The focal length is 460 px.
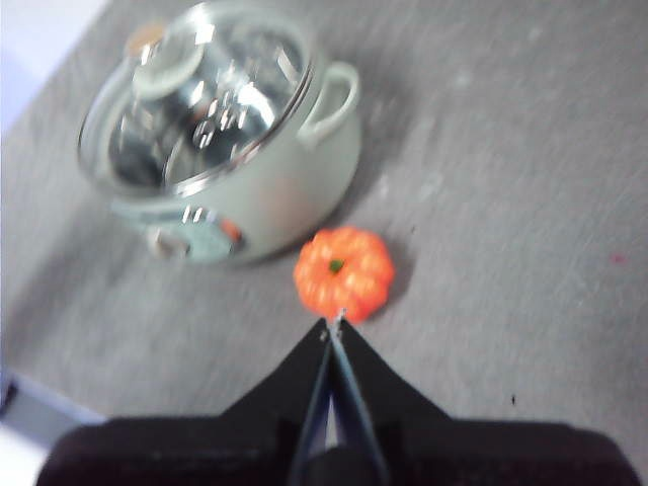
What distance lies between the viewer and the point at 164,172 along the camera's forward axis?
0.50 m

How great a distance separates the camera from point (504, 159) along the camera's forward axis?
418 millimetres

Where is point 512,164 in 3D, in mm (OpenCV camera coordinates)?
(162, -69, 412)

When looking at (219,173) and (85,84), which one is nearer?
(219,173)

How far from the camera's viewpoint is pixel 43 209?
0.64m

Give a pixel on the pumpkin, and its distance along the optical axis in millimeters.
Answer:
[344, 274], 360 millimeters

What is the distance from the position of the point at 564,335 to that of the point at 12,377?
0.56 m

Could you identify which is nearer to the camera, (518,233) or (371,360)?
(371,360)

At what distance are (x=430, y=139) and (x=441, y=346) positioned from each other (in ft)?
0.69

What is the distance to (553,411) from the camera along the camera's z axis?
311 millimetres

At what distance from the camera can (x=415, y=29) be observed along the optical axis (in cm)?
54.6

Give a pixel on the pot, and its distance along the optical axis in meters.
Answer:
(274, 197), 0.376 meters

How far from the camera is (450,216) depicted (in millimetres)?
410

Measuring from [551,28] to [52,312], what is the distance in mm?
630

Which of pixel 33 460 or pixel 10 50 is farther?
pixel 10 50

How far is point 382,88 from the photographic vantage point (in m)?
0.52

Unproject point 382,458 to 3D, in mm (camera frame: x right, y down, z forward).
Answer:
(8, 33, 70)

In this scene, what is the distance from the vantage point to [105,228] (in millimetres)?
574

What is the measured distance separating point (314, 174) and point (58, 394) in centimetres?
35.0
